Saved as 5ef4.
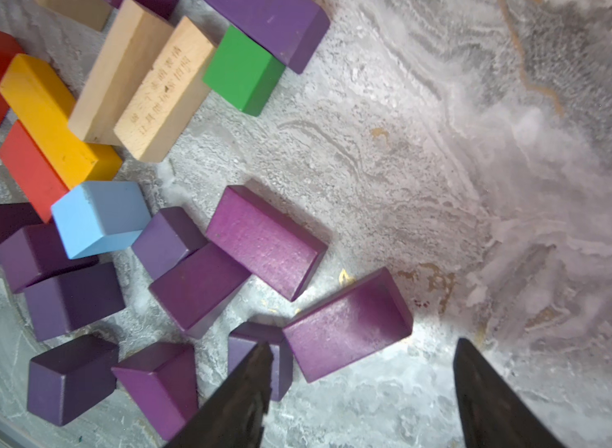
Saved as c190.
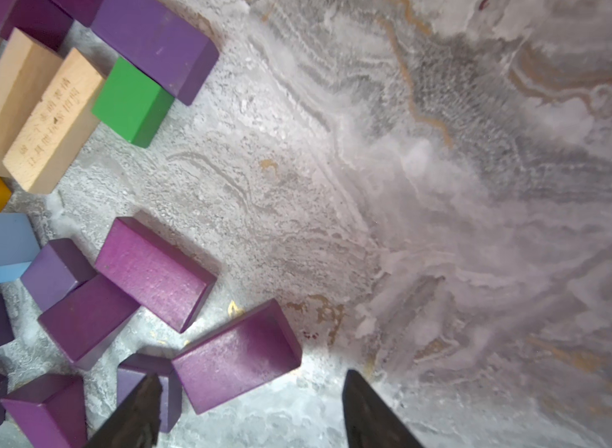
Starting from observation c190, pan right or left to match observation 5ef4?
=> Left
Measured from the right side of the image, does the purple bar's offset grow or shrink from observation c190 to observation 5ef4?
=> Shrink
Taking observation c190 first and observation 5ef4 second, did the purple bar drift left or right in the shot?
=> Right
